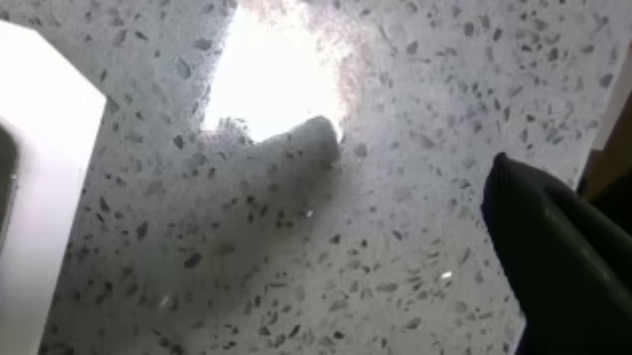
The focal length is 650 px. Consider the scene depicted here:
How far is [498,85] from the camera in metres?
0.174

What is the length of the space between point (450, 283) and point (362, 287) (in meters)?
0.026

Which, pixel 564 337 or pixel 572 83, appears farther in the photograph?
pixel 572 83

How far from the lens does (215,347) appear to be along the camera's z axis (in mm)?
156

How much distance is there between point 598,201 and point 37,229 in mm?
241

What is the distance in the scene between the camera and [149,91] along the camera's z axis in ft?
0.453

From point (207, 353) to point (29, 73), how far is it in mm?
86

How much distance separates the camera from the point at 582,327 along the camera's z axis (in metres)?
0.098

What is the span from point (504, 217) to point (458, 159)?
0.183 feet

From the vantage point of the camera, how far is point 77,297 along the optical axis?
0.459 feet

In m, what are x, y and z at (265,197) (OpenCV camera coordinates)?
(-0.012, 0.005, 0.154)

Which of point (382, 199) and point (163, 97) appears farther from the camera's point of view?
point (382, 199)

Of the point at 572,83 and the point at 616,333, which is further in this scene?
the point at 572,83

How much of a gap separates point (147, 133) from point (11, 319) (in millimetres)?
51

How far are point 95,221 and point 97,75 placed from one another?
0.106 ft

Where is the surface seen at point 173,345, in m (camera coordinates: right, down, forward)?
(-0.034, 0.041, 0.151)

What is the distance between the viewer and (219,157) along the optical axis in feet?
0.485

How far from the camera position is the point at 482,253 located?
0.600 ft

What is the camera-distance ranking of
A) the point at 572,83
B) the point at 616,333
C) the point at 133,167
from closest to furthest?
the point at 616,333 < the point at 133,167 < the point at 572,83

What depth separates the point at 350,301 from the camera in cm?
16.9

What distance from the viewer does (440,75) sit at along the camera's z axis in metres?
0.167

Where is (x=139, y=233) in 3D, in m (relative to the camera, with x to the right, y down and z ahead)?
(-0.040, 0.013, 0.143)

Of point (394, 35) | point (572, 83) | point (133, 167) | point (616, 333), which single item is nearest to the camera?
point (616, 333)
